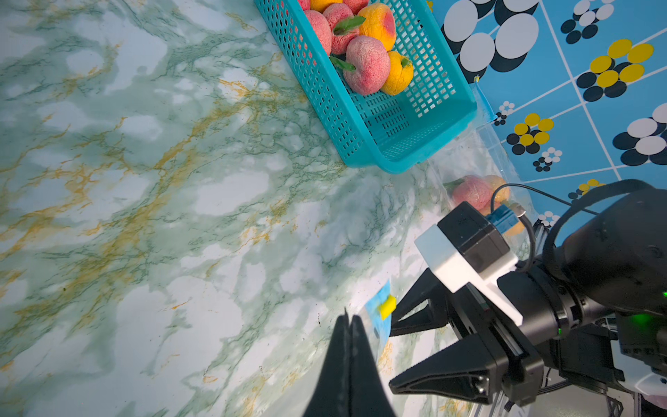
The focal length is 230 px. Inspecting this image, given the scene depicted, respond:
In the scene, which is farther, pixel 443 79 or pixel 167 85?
pixel 443 79

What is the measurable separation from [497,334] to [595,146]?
57.8 cm

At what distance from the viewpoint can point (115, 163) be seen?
0.23m

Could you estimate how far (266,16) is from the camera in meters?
0.34

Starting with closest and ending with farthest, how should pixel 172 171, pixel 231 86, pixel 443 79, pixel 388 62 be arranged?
pixel 172 171
pixel 231 86
pixel 388 62
pixel 443 79

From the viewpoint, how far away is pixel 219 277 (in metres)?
0.25

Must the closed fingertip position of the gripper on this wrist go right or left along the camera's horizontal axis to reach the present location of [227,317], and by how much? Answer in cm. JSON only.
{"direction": "left", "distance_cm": 12.3}

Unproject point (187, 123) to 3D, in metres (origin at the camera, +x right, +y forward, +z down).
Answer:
(-0.182, 0.268, -0.078)

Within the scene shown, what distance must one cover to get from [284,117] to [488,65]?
0.53 meters

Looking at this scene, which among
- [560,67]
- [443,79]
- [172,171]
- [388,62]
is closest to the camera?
[172,171]

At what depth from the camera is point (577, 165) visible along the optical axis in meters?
0.54

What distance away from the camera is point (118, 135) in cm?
23.5

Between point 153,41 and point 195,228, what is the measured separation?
21.2cm

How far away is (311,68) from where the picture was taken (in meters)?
0.30

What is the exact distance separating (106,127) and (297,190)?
20.1 cm

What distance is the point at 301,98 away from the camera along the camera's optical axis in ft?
1.16

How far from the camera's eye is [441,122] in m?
0.42

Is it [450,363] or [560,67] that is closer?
[450,363]

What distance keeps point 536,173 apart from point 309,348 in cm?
67.0

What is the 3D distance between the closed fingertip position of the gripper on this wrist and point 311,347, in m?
0.22

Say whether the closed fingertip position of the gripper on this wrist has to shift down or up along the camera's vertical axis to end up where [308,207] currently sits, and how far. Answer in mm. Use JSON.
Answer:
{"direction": "up", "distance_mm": 36}

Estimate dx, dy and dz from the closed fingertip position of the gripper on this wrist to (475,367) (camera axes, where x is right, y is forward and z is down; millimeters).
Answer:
(90, 66, 61)

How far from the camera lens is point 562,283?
0.19 metres

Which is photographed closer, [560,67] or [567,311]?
[567,311]

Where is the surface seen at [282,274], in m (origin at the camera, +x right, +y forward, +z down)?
(-0.075, 0.280, 0.088)

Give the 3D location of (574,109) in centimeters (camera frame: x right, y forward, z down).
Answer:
(49.4, 50.0, -17.3)

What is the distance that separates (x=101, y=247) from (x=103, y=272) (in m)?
0.02
